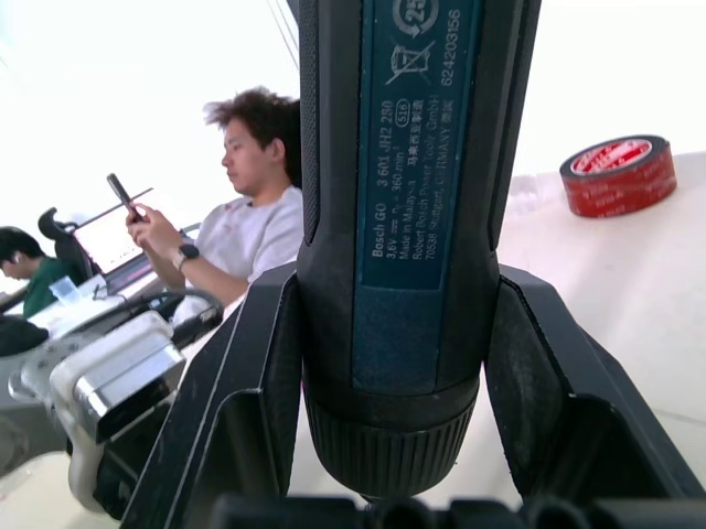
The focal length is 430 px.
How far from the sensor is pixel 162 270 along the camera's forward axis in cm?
98.5

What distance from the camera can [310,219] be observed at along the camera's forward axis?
72 mm

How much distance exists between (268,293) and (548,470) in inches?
2.04

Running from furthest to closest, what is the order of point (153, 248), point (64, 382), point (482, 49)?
point (153, 248)
point (64, 382)
point (482, 49)

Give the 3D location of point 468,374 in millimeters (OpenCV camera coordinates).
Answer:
(22, 21, 80)

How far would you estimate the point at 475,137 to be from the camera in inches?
2.43

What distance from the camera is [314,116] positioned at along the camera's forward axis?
6.5 cm

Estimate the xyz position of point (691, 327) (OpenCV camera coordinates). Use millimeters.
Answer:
(213, 42, 268)

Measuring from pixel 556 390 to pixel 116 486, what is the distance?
0.183 m

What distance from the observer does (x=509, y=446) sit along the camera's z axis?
0.075 m

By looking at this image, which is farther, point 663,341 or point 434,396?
point 663,341

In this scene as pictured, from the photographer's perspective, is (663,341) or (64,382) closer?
(64,382)

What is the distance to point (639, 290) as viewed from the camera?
1.032 ft

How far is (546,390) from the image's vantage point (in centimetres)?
6.1

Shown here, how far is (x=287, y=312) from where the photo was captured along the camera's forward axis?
73 mm

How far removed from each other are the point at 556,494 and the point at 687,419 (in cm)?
21.8

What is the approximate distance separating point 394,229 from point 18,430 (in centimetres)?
24.0

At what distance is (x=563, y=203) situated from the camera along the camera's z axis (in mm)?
479

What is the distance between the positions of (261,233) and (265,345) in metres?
0.939

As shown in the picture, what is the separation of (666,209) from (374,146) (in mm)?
427

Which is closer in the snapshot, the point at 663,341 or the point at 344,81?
the point at 344,81

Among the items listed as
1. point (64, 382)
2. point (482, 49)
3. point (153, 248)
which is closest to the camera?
point (482, 49)

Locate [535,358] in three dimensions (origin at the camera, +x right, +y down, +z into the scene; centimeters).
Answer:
(2.7, 1.5, 6.4)
